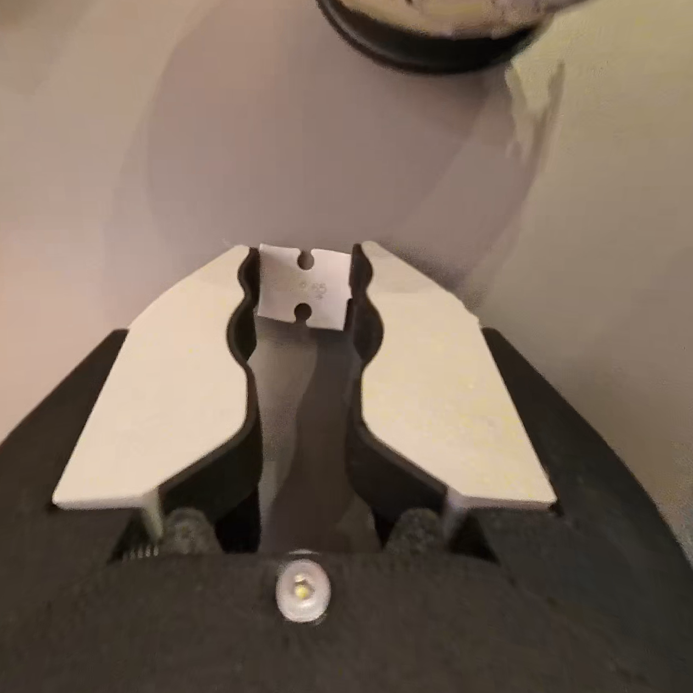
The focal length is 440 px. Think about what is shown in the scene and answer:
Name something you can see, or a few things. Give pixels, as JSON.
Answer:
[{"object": "black ring stand", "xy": [424, 42]}]

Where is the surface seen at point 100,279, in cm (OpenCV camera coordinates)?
(-8.5, -2.4, 14.1)

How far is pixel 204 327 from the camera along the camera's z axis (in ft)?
0.298

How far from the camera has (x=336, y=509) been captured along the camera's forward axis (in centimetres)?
14.8

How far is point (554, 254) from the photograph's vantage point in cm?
14.7

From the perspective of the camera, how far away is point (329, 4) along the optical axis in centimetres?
13.4

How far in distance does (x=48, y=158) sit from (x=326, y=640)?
166mm

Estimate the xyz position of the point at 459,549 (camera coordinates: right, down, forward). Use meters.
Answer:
(0.016, 0.029, 0.072)

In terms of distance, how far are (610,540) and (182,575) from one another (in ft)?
0.176

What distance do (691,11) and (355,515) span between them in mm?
198

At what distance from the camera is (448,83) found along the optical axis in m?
0.142

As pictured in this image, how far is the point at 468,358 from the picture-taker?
3.50 inches

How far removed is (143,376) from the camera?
79 mm

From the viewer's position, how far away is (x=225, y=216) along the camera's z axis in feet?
0.466
